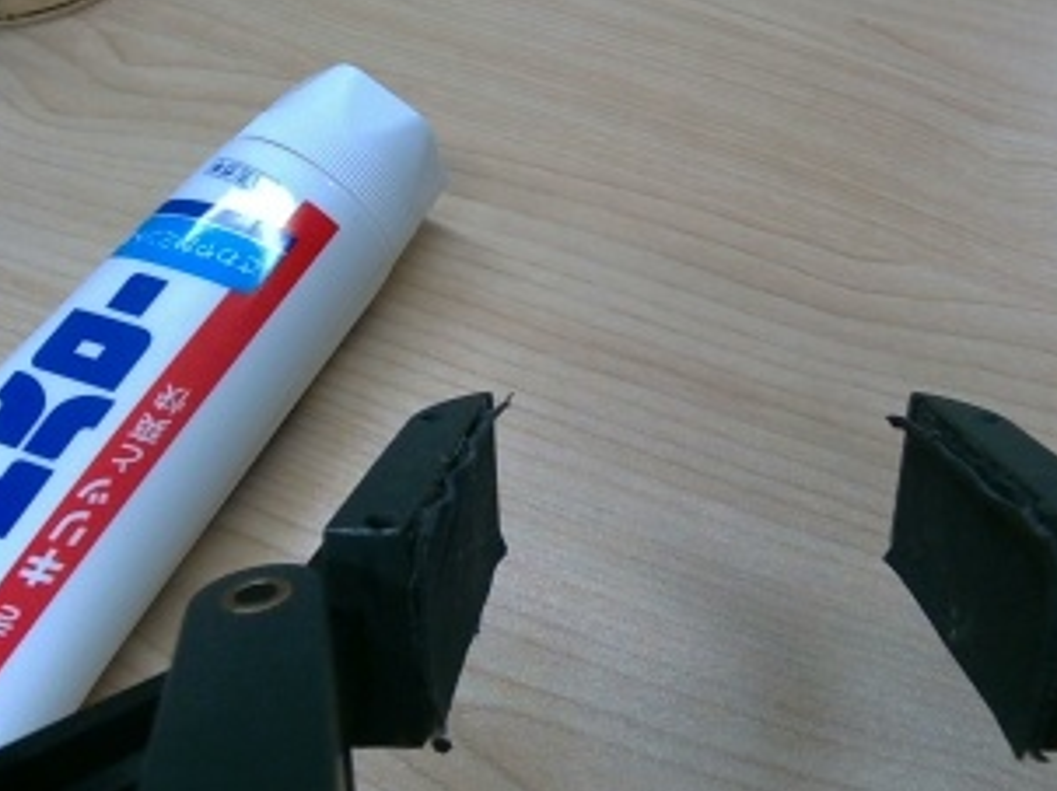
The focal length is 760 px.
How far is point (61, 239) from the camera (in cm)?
18.0
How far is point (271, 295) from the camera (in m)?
0.135
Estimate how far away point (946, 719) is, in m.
0.128
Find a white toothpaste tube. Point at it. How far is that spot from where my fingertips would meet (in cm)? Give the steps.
Where the fingertips would meet: at (692, 443), depth ≈ 11.2 cm
White toothpaste tube: at (64, 488), depth ≈ 11.7 cm
Ahead = object depth - fingertip depth = 11.7 - 11.2 = 0.5 cm
Right of the fingertips ≈ -9.7 cm
Down from the fingertips ≈ 0.7 cm
Distance = √(ahead² + right² + down²) = √(0.5² + (-9.7)² + 0.7²) = 9.7 cm
